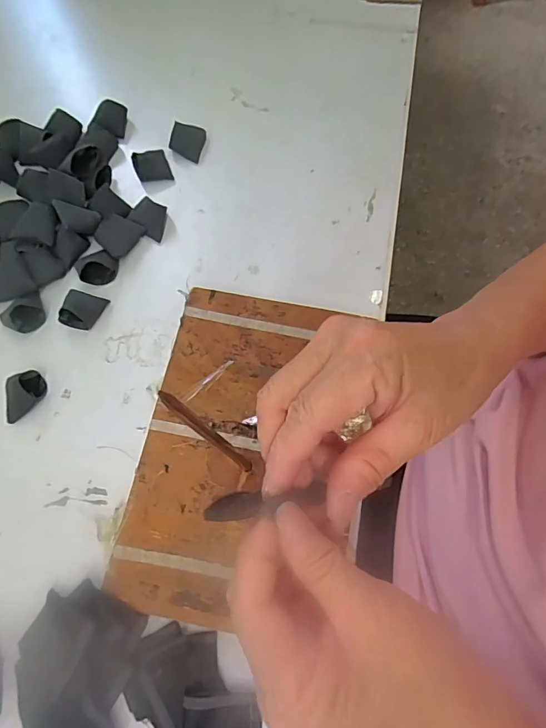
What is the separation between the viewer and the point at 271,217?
46.3 centimetres

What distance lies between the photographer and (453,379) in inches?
7.34

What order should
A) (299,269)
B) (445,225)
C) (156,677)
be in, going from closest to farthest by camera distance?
(156,677)
(299,269)
(445,225)

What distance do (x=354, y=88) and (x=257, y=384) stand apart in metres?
0.39

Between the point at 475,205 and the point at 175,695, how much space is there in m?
1.42

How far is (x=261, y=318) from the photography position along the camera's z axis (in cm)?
40.8

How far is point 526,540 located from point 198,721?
250mm

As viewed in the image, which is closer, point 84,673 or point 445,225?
point 84,673

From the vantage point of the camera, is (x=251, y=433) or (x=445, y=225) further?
(x=445, y=225)

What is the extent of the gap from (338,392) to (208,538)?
0.23 meters

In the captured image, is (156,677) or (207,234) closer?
(156,677)

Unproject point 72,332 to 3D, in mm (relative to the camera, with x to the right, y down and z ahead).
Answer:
(-190, -30, 420)

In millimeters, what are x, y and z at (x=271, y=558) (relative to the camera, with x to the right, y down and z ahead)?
(-1, 75, 170)

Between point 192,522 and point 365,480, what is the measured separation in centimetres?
21.3

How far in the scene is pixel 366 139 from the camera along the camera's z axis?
494 mm

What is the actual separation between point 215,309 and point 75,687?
0.31m

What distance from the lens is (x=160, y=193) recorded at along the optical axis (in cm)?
47.2

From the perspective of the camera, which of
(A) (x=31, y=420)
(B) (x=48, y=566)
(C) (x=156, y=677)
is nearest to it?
(C) (x=156, y=677)

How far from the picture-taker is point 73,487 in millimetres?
375

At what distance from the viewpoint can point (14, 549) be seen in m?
0.36

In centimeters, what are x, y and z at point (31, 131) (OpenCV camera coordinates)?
(-26.1, -25.1, 47.9)

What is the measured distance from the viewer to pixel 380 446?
7.15 inches

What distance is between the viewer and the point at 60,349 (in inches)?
16.40
